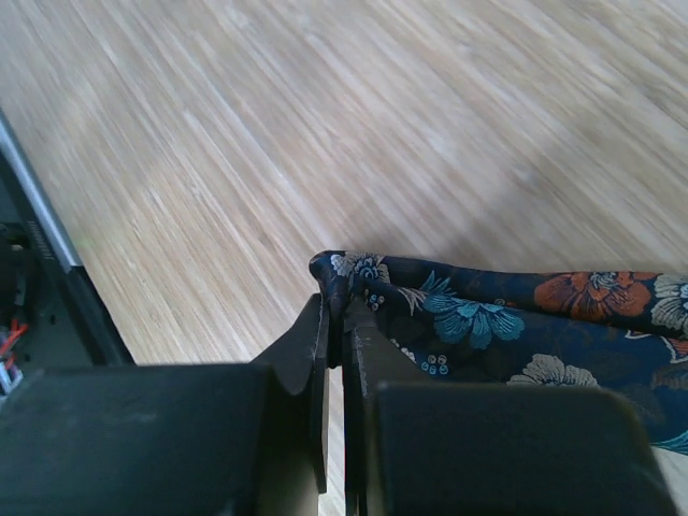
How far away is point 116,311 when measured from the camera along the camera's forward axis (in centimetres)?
23.5

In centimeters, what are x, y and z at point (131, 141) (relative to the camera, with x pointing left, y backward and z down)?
(11.5, -22.5, -6.3)

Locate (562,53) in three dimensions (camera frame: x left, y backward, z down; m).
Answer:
(-0.066, -0.127, -0.063)

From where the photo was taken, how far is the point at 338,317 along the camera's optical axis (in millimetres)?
129

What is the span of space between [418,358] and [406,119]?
3.30 inches

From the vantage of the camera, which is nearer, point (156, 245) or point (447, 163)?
point (447, 163)

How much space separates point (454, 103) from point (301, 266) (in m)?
0.09

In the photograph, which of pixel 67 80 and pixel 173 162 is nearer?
pixel 173 162

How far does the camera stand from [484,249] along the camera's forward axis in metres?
0.14

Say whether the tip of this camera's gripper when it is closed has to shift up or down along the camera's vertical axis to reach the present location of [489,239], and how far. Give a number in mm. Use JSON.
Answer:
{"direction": "up", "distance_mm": 24}

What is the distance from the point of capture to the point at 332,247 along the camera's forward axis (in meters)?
0.17

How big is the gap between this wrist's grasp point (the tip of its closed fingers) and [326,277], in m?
0.01

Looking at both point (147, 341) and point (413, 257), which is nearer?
point (413, 257)

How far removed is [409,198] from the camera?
15.2 cm

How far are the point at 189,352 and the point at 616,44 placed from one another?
8.21 inches

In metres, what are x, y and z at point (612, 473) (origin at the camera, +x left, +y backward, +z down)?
(-0.019, -0.030, 0.016)

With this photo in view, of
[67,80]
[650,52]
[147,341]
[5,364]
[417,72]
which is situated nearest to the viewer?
[650,52]

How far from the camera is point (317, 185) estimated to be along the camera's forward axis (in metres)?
0.17

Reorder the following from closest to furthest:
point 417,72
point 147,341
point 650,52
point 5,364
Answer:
point 650,52
point 417,72
point 147,341
point 5,364

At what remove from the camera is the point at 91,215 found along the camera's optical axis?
24.4 cm

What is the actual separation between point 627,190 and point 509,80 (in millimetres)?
50

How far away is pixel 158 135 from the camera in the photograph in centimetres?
21.5

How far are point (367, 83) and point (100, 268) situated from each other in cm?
18.5

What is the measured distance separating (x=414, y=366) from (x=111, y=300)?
0.21 metres

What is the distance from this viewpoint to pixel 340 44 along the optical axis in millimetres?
164

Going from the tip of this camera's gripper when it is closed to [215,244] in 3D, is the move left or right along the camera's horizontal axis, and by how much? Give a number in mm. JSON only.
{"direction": "left", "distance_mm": 58}

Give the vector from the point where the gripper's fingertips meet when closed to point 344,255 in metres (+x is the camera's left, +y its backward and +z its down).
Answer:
(-0.002, -0.001, -0.019)
